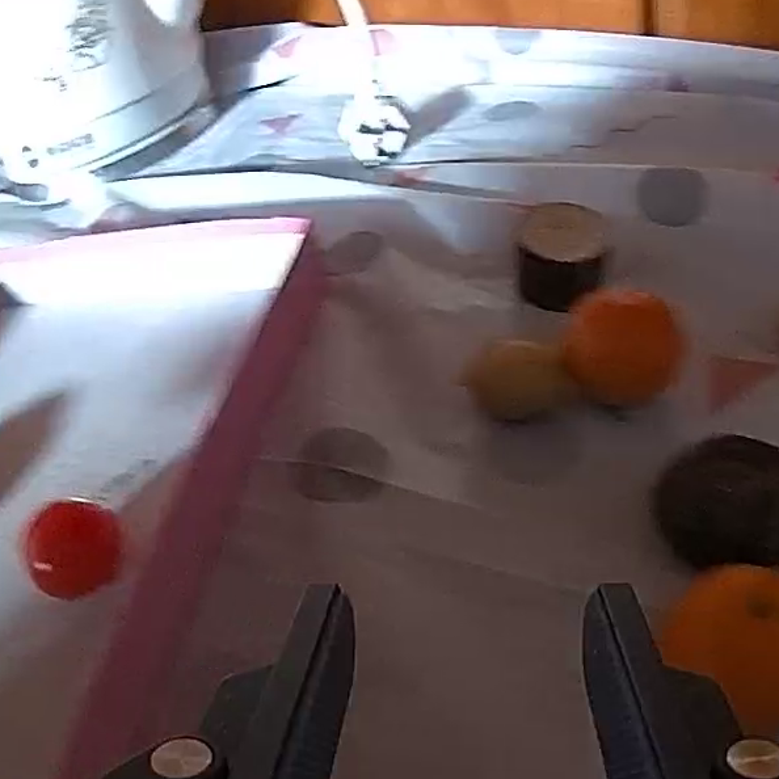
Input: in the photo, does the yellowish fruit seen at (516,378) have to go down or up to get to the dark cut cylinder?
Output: up
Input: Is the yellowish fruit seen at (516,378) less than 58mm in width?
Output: yes
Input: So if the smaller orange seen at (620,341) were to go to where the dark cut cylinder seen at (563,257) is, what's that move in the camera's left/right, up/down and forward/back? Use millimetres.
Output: left: 13mm, up: 32mm and forward: 39mm
